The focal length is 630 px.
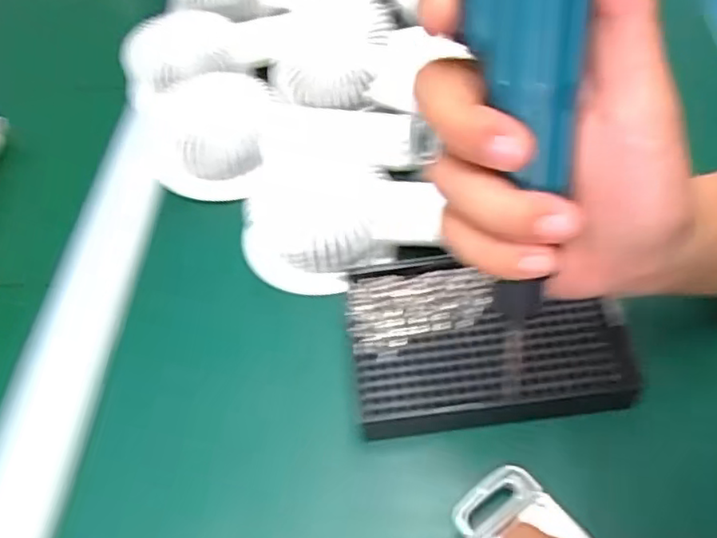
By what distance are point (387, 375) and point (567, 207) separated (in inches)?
5.61

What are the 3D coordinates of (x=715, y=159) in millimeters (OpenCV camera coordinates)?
(1112, -342, 1956)

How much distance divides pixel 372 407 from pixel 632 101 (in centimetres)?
18.1

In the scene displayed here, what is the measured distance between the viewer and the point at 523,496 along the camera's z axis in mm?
272

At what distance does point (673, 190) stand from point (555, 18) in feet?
0.223

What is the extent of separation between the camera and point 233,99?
41.2 cm

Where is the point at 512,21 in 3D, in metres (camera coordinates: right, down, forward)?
(0.048, -0.077, 0.195)

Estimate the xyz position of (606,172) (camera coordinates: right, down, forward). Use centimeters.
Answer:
(8.3, -3.2, 21.0)

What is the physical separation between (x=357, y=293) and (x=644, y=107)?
0.600 ft

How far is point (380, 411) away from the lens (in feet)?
1.003

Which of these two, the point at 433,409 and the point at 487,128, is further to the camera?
the point at 433,409

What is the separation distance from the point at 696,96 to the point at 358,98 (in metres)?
1.865

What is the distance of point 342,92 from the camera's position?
0.411m

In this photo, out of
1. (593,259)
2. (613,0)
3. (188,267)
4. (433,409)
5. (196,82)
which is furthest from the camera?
(188,267)

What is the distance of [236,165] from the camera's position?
15.47 inches

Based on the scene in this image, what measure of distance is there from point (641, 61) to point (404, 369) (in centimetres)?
18.0

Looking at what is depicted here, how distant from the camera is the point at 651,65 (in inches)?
7.75

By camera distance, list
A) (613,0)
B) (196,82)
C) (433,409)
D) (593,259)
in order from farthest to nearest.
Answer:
(196,82)
(433,409)
(593,259)
(613,0)

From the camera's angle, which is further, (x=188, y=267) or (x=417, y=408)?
(x=188, y=267)

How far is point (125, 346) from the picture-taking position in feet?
1.804

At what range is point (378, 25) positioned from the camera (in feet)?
1.338

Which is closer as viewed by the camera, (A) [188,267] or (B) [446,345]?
(B) [446,345]

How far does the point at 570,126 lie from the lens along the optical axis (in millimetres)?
204
